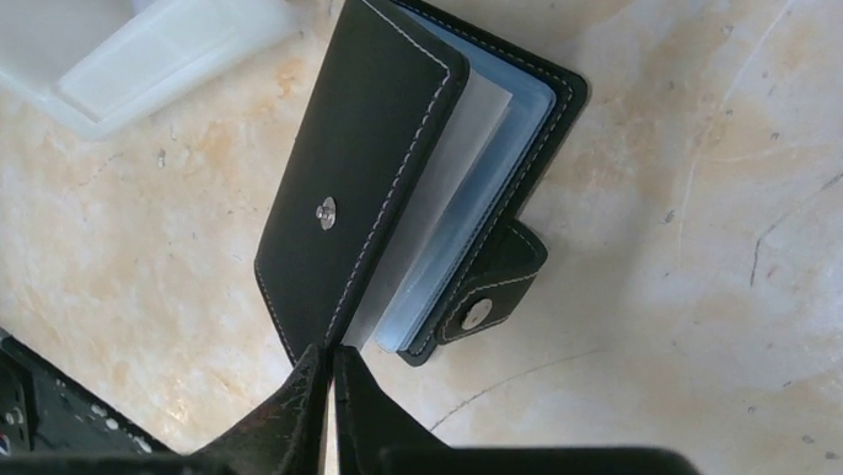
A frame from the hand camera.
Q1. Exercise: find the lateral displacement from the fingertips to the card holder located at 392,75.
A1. right: 1.4 centimetres

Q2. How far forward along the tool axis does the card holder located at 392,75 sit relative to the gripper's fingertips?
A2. 3.5 centimetres

